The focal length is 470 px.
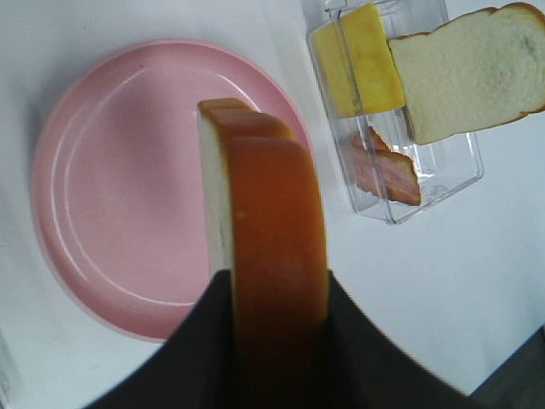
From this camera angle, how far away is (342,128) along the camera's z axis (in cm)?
42.3

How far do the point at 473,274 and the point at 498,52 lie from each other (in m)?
0.258

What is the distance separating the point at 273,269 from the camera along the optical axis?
8.8 centimetres

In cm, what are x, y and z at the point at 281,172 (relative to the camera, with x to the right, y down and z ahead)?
(0.2, -0.6, 9.3)

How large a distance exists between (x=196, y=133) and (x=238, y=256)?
281mm

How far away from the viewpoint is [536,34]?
1.254 ft

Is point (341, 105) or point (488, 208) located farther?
point (488, 208)

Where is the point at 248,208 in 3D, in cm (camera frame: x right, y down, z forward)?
(-0.4, 0.1, 8.8)

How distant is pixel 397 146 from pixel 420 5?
136 millimetres

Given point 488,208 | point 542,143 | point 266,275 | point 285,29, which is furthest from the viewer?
point 542,143

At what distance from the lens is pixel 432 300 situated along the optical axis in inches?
20.20

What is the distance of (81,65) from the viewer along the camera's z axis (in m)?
0.317

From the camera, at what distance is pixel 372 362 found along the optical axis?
7.8cm

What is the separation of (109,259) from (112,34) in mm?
156

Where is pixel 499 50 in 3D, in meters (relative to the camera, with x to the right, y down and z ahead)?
(0.193, -0.131, 0.400)

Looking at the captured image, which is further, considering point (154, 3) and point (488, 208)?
point (488, 208)

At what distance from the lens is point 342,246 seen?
44.4cm

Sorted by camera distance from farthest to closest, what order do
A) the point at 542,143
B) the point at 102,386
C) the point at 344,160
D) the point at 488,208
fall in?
the point at 542,143 > the point at 488,208 > the point at 344,160 > the point at 102,386

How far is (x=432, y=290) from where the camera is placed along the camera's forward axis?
51.3 centimetres

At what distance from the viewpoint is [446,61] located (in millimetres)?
428

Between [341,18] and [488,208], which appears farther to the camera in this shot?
[488,208]

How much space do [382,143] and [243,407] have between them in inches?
14.51

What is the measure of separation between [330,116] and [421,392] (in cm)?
37.5
